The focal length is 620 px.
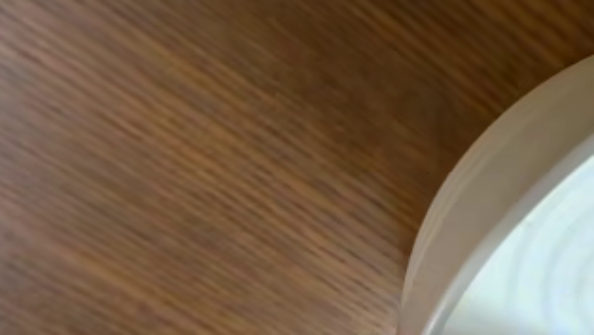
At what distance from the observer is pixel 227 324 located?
129 mm

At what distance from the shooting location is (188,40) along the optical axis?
0.106 m

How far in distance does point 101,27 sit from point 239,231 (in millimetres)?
43

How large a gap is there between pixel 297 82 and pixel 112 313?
0.205 feet

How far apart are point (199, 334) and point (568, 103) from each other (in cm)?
8.6

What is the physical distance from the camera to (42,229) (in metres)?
0.125

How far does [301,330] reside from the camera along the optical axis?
0.128 meters

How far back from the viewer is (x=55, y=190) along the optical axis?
121mm

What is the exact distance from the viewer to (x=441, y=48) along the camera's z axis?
0.328 ft

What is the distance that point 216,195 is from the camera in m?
0.117

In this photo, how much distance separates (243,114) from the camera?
110mm

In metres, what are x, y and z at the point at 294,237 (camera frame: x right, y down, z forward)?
(0.000, 0.013, 0.119)

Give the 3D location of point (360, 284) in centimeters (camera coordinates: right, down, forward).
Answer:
(1.3, 2.3, 12.2)

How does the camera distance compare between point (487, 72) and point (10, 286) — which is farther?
point (10, 286)

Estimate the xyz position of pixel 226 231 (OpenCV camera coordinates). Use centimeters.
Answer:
(-1.3, 1.2, 12.0)

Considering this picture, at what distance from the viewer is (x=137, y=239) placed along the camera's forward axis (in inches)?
4.85

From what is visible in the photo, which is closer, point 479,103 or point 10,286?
point 479,103

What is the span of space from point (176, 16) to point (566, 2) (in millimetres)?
64

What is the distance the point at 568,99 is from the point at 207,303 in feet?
0.261

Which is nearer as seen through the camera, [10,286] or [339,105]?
[339,105]

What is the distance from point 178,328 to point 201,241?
0.022 meters
